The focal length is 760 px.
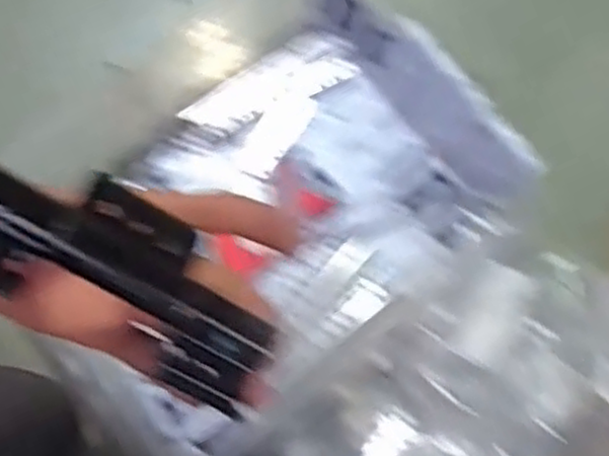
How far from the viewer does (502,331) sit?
52.0 cm

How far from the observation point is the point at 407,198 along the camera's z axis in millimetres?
603

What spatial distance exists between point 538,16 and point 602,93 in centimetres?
9.3

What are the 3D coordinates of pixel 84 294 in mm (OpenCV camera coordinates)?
(-100, 30, 344)

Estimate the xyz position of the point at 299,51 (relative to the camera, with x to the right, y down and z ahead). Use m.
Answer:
(-0.004, -0.146, 0.622)

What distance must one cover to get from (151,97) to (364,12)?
18.5 cm

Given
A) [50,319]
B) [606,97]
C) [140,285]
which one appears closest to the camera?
[140,285]

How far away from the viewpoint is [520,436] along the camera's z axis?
1.637ft

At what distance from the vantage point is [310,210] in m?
0.590

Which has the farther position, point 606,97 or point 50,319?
point 606,97

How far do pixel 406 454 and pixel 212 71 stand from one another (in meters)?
0.335

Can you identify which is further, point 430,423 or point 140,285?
point 430,423

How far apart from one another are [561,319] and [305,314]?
0.599 ft

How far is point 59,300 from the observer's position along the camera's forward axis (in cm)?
34.5

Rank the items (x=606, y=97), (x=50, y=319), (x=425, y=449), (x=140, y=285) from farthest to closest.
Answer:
(x=606, y=97)
(x=425, y=449)
(x=50, y=319)
(x=140, y=285)

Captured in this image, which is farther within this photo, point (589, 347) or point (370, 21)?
point (370, 21)

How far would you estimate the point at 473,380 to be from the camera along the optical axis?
51.9 centimetres

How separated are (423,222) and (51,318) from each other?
1.083ft

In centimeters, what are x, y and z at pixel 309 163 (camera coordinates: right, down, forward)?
(0.4, -5.2, 61.0)

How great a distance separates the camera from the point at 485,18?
2.319 feet

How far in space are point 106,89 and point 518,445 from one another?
417 mm

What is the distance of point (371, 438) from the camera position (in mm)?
515

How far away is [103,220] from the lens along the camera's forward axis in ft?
0.932
